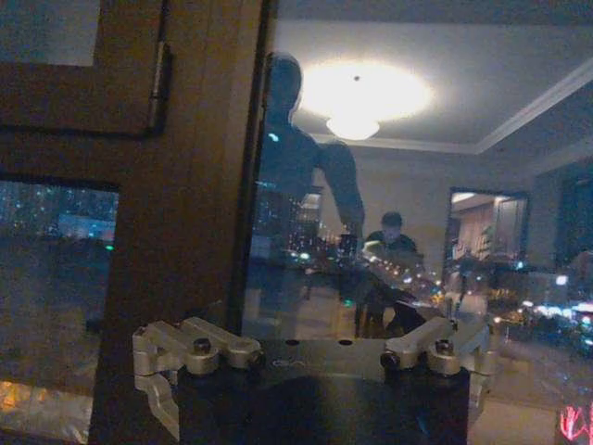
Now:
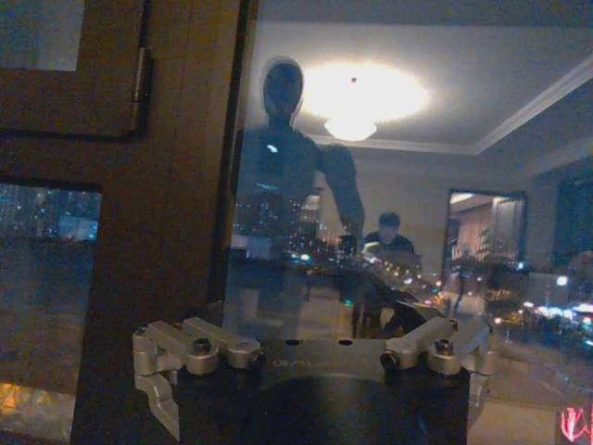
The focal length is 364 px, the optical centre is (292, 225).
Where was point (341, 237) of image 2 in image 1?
moved
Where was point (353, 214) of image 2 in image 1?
moved
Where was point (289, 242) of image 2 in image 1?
moved
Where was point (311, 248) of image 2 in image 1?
moved
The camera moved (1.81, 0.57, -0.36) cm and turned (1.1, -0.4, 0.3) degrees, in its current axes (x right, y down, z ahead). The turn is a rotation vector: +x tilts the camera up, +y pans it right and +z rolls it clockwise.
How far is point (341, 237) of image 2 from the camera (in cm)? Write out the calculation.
In image 1: it moved, so can't triangulate
Estimated depth: about 22.9 cm
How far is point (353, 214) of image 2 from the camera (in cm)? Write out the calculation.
In image 1: it moved, so can't triangulate
Estimated depth: about 22.2 cm
